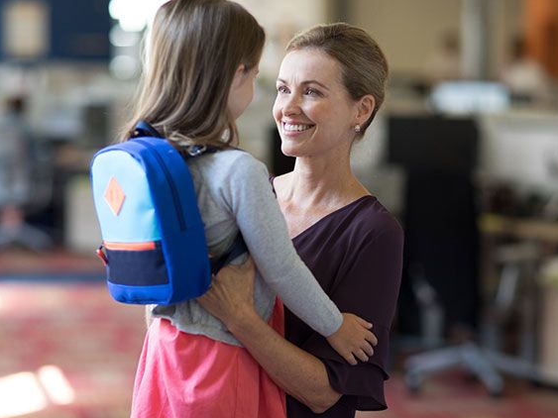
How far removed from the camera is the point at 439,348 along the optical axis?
10.9m

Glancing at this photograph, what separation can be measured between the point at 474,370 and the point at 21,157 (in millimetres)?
8225

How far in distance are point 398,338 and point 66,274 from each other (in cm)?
507

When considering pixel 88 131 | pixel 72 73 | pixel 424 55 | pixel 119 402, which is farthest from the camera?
pixel 424 55

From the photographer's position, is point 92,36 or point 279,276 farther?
point 92,36

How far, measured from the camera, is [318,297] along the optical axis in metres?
2.78

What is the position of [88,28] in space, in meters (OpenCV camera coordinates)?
(-2.33, -2.22, 24.16)

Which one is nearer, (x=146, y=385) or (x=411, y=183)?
(x=146, y=385)

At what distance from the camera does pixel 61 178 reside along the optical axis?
19.3 metres

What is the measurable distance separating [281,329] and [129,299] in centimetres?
27

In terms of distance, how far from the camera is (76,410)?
9036 mm

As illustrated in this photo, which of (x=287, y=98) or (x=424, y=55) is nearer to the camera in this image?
(x=287, y=98)

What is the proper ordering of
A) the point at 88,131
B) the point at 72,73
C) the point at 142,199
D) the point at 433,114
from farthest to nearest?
the point at 72,73 > the point at 88,131 > the point at 433,114 > the point at 142,199

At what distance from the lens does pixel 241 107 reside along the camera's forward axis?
2839 millimetres

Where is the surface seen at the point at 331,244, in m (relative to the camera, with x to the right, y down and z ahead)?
(0.08, 0.05, 2.99)

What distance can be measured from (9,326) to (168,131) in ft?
31.7

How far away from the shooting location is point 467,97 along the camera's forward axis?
17110 millimetres

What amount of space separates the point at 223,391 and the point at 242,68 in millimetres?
461

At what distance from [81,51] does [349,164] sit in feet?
70.3

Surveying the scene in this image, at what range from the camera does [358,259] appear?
9.58 feet

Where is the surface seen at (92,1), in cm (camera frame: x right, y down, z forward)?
(-227, -253, 2405)

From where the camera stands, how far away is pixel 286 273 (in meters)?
2.75

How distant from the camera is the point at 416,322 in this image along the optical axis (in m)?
11.4
